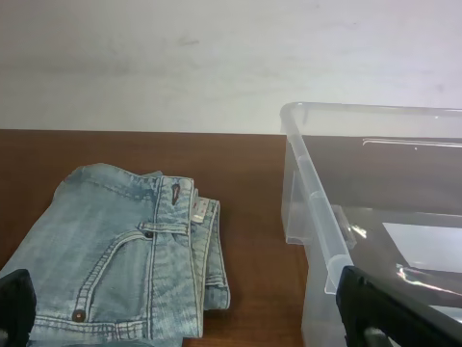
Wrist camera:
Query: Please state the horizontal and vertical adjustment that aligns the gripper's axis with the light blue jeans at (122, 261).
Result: Move the gripper 0.060m to the left and 0.127m down.
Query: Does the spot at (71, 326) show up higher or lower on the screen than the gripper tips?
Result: In the picture, the spot at (71, 326) appears lower than the gripper tips.
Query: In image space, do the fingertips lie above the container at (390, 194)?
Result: No.
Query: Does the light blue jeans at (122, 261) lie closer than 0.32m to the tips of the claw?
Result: Yes.
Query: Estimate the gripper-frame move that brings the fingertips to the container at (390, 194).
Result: The hand-frame displacement from the fingertips to the container at (390, 194) is 0.250m to the right, 0.119m down and 0.265m forward.
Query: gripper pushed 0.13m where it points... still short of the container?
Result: Yes.
